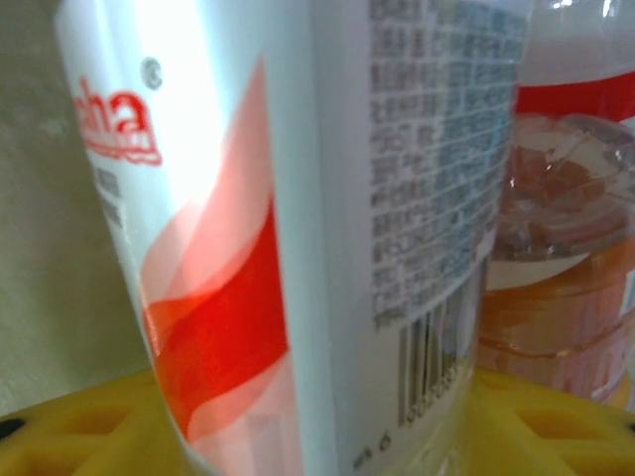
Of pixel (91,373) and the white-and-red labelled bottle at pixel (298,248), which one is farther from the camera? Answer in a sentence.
Of the white-and-red labelled bottle at pixel (298,248) and pixel (91,373), the one with the larger depth is pixel (91,373).

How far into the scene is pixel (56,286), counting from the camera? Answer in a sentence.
The camera's distance to pixel (56,286) comes out to 8.5 centimetres.

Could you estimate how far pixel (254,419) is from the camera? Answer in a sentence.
The range from the camera to pixel (254,419) is 5.1 centimetres.

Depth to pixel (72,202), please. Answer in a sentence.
The distance from the camera to pixel (72,202) is 8.2 centimetres.

